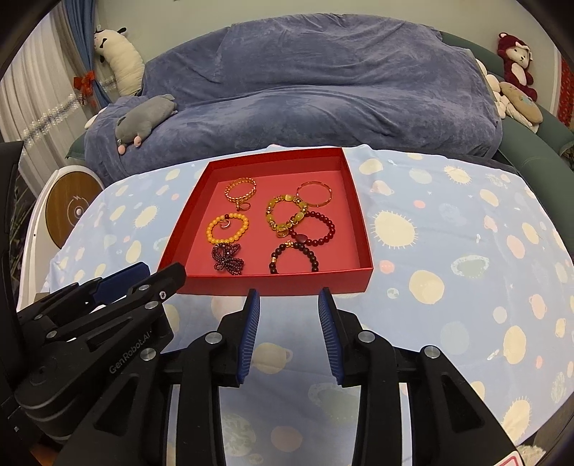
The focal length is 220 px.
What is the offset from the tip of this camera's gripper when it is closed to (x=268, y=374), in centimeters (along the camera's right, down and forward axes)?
(-2.1, 9.6, 6.3)

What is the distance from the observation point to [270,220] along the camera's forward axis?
0.318 metres

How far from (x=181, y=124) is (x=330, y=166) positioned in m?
0.890

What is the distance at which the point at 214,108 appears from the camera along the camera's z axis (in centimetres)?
97.6

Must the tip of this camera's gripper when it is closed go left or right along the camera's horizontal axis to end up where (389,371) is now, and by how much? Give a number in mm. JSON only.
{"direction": "right", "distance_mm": 30}

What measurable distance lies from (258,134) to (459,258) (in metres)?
0.813

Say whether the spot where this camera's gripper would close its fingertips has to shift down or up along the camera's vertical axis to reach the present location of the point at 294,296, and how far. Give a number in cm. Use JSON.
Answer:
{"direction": "down", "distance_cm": 2.5}

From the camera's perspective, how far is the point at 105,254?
1.112 ft

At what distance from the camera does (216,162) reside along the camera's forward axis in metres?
0.377

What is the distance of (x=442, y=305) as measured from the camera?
0.203 m

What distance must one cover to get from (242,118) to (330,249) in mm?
782

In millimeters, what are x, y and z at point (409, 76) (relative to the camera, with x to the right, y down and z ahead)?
(635, -864, 792)

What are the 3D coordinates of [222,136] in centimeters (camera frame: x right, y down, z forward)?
(-27.4, -43.7, 82.5)

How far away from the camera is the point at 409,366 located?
2.42 inches

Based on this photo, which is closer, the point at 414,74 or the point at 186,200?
the point at 186,200

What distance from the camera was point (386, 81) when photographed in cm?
85.4

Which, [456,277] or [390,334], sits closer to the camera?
[390,334]

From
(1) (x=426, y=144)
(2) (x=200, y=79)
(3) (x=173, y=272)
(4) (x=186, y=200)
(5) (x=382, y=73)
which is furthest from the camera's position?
(2) (x=200, y=79)

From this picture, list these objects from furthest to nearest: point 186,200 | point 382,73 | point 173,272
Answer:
point 382,73 → point 186,200 → point 173,272

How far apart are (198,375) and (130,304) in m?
0.057

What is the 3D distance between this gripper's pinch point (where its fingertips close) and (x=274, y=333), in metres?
0.110

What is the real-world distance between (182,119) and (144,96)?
2.099ft

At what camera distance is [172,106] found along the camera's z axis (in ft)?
3.406

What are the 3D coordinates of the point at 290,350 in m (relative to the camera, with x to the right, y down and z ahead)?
(0.002, 0.111, 0.206)

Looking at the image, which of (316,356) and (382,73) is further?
(382,73)

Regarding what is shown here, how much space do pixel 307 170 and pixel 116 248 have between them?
1.324 ft

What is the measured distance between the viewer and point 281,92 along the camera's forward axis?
901 mm
